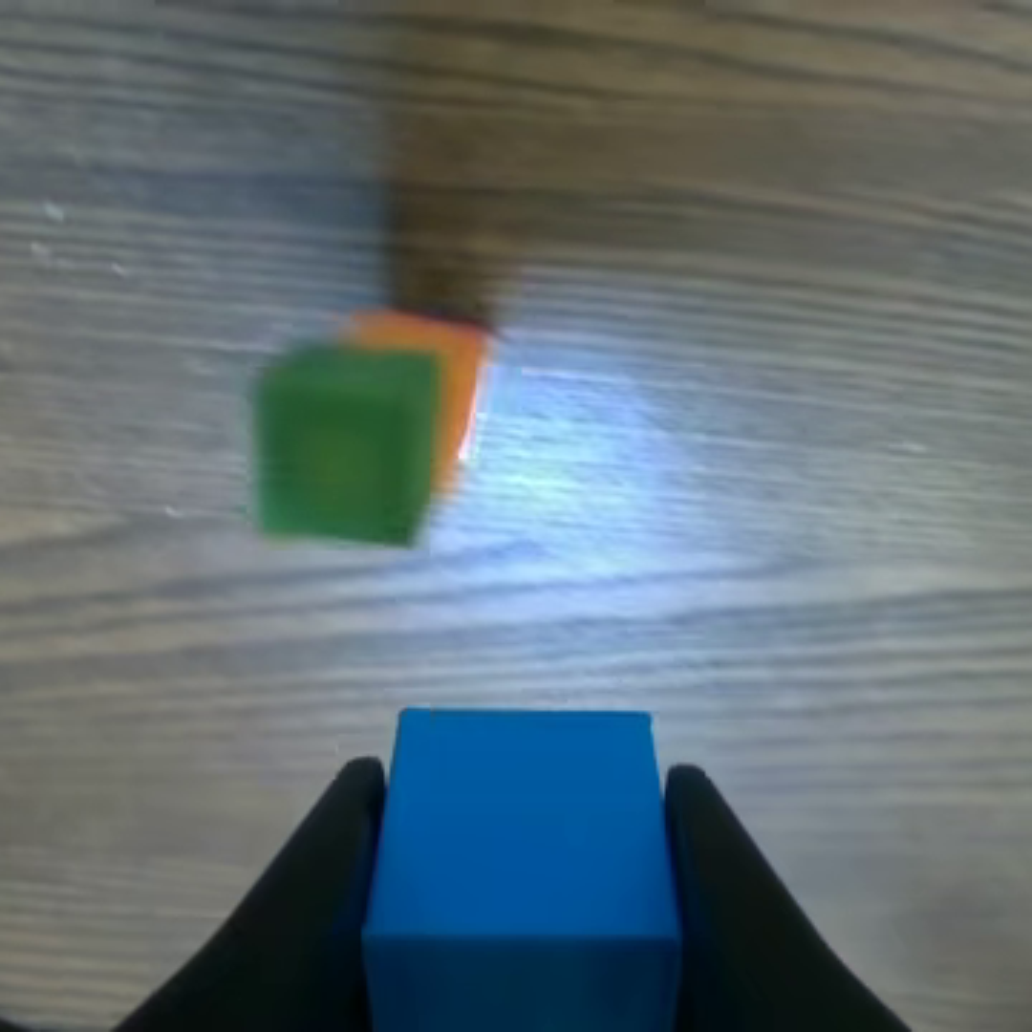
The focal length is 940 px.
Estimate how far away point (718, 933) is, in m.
0.071
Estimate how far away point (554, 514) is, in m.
0.254
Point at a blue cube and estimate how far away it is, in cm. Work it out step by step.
Location: (526, 918)
Opposite edges: (376, 871), (669, 871)
Size in the image = 669 − 376 = 293 px
True size ≈ 2.5 cm
Distance = focal length × true size ÷ size in the image = 940 × 2.5 ÷ 293 = 8.0 cm
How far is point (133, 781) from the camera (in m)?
0.293
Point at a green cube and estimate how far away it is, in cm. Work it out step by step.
Location: (345, 402)
Opposite edges: (256, 437), (430, 450)
Size in the image = √((430 − 256)² + (450 − 437)²) = 174 px
True size ≈ 2.6 cm
Distance = focal length × true size ÷ size in the image = 940 × 2.6 ÷ 174 = 14.0 cm
